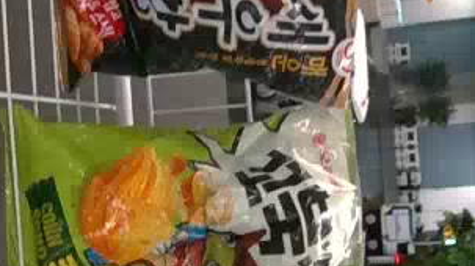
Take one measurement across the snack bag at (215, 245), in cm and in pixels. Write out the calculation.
Actual size ~ 21.3 cm
Edge pixels: (10, 250), (361, 242)
Size in the image = sqrt((361 - 10)**2 + (250 - 242)**2) = 351 px
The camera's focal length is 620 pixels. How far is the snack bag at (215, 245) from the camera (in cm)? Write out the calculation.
Distance = focal length * actual size / size in the image = 620 * 21.3 / 351 = 37.6 cm
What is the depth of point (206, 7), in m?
0.380
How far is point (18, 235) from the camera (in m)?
0.340
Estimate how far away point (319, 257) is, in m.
0.390
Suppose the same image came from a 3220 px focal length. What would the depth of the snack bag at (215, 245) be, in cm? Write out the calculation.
Distance = focal length * actual size / size in the image = 3220 * 21.3 / 351 = 195.4 cm
